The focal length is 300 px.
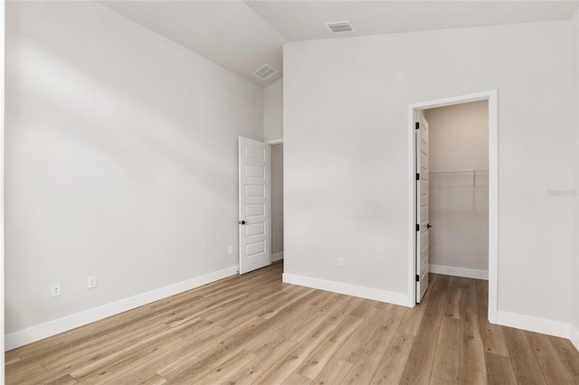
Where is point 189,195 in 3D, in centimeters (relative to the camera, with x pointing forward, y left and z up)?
(421, 139, -4)

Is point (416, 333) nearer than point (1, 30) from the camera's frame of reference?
No

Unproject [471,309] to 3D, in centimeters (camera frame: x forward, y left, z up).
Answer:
(344, -207, -133)

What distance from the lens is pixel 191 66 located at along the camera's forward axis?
13.9ft

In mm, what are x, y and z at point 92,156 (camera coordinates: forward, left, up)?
(3141, 2044, 371)

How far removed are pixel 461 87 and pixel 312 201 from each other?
2.23m

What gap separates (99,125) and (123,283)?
5.78 feet

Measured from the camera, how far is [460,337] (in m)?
2.78

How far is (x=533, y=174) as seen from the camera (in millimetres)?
2893

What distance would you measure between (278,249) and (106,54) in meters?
4.28

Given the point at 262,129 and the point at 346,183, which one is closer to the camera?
the point at 346,183

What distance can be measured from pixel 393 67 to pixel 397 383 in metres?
3.29

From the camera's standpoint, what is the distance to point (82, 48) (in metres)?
3.08

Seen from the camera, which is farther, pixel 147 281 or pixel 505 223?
pixel 147 281

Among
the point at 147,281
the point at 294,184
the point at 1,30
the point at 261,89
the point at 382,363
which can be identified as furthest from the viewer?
the point at 261,89

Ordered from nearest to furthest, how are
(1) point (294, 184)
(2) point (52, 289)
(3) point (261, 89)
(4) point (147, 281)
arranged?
(2) point (52, 289) → (4) point (147, 281) → (1) point (294, 184) → (3) point (261, 89)

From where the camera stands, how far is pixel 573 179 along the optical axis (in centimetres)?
274

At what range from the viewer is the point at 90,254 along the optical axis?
313cm

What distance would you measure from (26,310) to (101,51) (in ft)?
8.63

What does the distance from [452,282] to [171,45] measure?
516 cm

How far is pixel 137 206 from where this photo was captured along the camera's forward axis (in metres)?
3.56

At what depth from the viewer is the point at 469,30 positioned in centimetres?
321

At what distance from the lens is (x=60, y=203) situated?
9.50ft
